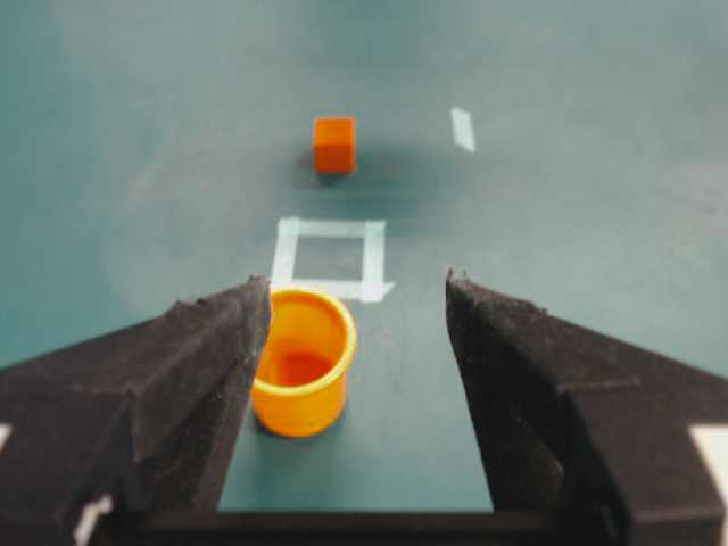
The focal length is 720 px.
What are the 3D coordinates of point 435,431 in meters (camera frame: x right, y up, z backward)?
(0.039, -0.076, -0.334)

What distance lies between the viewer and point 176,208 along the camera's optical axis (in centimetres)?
43.4

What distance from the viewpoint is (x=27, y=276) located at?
0.398 m

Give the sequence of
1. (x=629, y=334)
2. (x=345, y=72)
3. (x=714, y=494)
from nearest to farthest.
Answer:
(x=714, y=494)
(x=629, y=334)
(x=345, y=72)

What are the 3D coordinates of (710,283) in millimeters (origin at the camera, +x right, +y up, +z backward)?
(197, -9, -395)

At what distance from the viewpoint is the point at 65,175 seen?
455mm

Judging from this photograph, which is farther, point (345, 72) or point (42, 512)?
point (345, 72)

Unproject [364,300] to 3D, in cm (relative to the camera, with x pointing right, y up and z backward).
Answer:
(0.7, -1.8, -38.7)

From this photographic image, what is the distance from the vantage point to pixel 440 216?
43.1cm

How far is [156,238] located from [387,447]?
0.186 meters

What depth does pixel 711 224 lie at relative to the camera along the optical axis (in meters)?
0.426

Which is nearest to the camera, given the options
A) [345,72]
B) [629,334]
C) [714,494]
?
[714,494]

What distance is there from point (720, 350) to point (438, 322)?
0.471ft

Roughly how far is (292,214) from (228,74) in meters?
0.159

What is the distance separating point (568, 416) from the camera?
9.0 cm

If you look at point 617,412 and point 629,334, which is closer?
point 617,412

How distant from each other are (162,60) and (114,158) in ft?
0.383

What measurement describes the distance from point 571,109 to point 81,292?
1.128 feet

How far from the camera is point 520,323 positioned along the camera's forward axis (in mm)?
123

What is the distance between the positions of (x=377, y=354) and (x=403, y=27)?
12.60 inches

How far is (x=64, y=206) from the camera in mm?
435

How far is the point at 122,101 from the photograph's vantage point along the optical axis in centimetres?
50.9

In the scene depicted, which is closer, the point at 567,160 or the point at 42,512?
the point at 42,512
